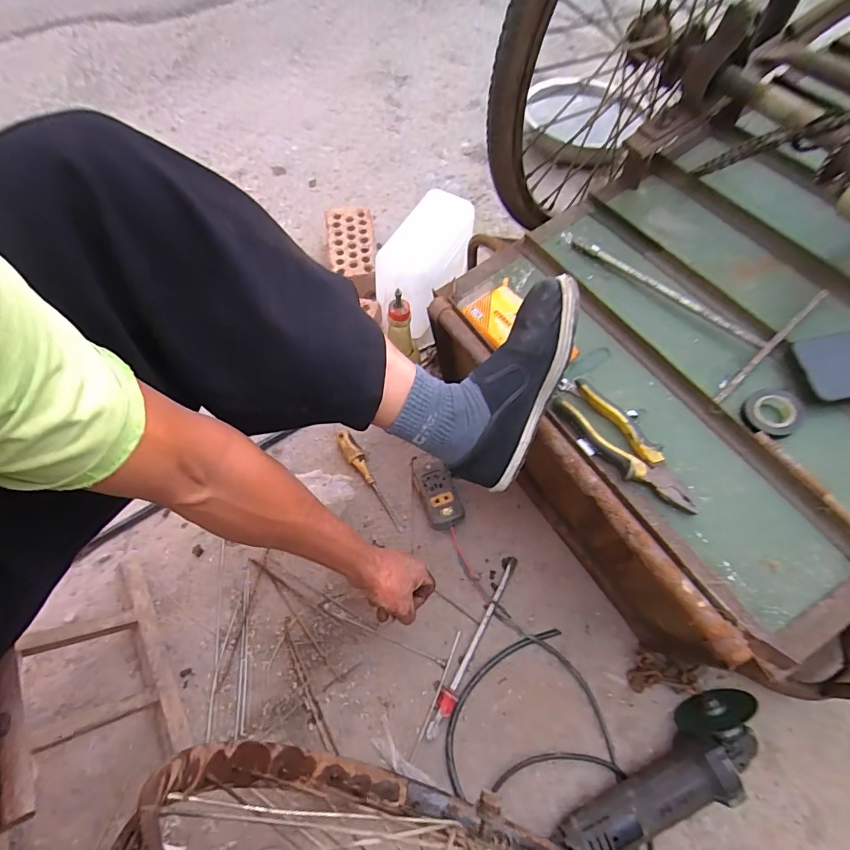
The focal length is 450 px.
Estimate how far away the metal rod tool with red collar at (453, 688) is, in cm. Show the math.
Edge pixels: (510, 556), (429, 740)
Actual span parallel to the image plane ≈ 30.0 cm
Apparent span = √((510 - 429)² + (740 - 556)²) = 201 px
Depth = focal length · actual span / apparent span = 450 · 30.0 / 201 = 67.2 cm
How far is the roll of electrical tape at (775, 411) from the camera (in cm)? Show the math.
Edge pixels: (740, 414), (802, 414)
Actual span parallel to the image plane ≈ 7.1 cm
Apparent span = 802 - 740 = 62 px
Depth = focal length · actual span / apparent span = 450 · 7.1 / 62 = 51.5 cm
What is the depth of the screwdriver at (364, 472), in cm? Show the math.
Edge pixels: (336, 437), (402, 529)
Actual span parallel to the image plane ≈ 19.9 cm
Apparent span = √((402 - 336)² + (529 - 437)²) = 113 px
Depth = focal length · actual span / apparent span = 450 · 19.9 / 113 = 79.2 cm
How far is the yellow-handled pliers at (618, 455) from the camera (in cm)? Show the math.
Edge pixels: (555, 397), (698, 512)
Actual span parallel to the image plane ≈ 21.3 cm
Apparent span = √((698 - 555)² + (512 - 397)²) = 184 px
Depth = focal length · actual span / apparent span = 450 · 21.3 / 184 = 52.1 cm
